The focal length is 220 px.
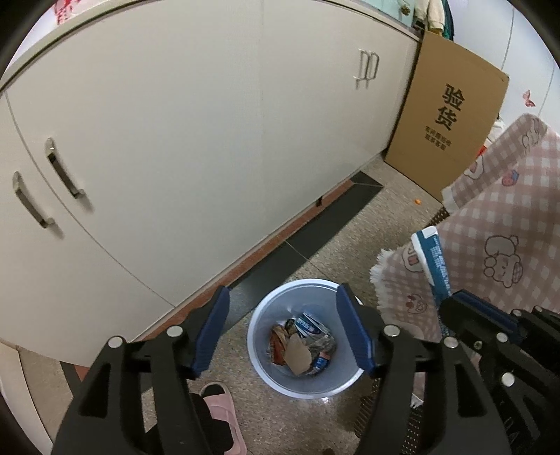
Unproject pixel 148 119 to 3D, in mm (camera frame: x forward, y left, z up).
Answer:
(219, 179, 154)

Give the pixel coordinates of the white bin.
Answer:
[263, 364]

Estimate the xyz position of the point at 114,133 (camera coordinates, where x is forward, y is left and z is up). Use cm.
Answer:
(19.2, 21.5, 13.0)

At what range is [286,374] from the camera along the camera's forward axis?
49.7cm

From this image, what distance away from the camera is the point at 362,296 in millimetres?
674

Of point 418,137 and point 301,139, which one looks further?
point 418,137

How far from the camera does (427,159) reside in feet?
2.903

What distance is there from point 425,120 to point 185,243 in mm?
1131

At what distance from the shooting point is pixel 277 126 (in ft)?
1.355

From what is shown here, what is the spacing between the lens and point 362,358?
0.227ft

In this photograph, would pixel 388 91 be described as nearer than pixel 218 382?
No

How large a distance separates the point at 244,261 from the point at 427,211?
90.6 cm

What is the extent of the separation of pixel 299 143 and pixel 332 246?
0.418m

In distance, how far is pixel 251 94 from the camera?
315 millimetres

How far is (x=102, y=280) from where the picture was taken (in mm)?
304

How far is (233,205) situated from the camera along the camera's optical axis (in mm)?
485

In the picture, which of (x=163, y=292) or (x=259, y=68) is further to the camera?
(x=163, y=292)

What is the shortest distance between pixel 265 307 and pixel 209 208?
0.233 metres
